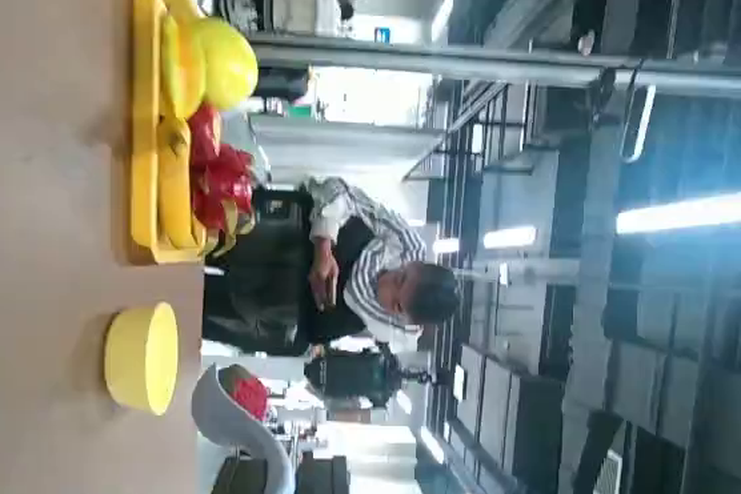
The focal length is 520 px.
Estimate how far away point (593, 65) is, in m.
0.866
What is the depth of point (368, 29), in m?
6.112
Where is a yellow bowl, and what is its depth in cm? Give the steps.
Location: (141, 353)
Endpoints: (141, 308), (141, 409)
Size in pixels = 409 - 308 = 101 px
True size ≈ 10.1 cm
Distance from the camera = focal length * true size / size in pixels = 520 * 10.1 / 101 = 52.0 cm
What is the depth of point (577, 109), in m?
5.173
